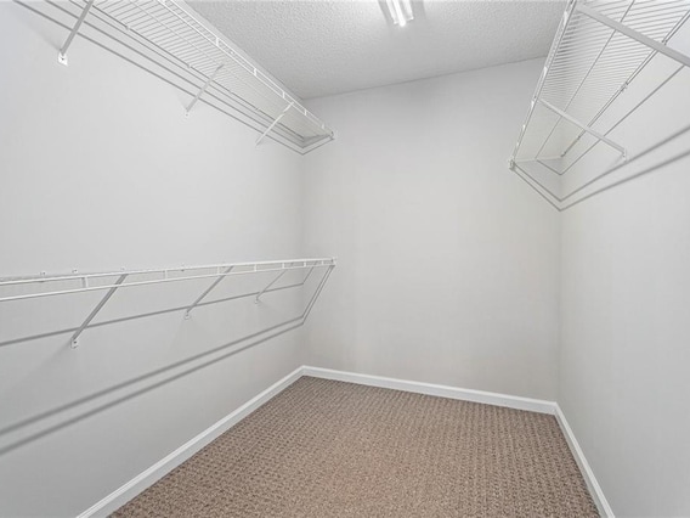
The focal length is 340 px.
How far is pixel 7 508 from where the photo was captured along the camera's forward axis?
3.49 ft

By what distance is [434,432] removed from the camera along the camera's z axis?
2.11 m

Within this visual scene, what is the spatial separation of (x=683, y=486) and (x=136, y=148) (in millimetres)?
2185

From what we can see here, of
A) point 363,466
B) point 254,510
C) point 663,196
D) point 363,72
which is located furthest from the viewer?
point 363,72

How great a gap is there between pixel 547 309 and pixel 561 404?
60 cm

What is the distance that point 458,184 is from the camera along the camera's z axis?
2559 millimetres

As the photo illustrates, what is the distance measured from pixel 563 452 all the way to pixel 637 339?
1.09 m

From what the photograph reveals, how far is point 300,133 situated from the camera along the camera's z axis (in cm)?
284

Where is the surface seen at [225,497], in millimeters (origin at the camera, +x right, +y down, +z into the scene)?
(-541, 1075, 1516)

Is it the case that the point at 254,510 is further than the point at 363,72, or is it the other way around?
the point at 363,72

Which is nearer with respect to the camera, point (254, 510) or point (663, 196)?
point (663, 196)

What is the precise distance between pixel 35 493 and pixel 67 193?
105 centimetres

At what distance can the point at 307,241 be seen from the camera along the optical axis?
299 centimetres

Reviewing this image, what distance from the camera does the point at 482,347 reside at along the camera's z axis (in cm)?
252

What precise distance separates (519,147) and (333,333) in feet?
6.37

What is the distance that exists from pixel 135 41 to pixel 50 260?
3.36ft

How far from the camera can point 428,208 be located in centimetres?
264

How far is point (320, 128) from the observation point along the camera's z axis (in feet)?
8.90

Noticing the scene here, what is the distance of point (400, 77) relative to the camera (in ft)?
8.52

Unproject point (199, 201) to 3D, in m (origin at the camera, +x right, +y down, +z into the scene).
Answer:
(-0.80, -0.32, 1.86)

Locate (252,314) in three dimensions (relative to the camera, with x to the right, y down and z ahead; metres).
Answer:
(-0.64, 0.38, 2.30)

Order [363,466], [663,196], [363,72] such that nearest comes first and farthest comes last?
[663,196]
[363,466]
[363,72]
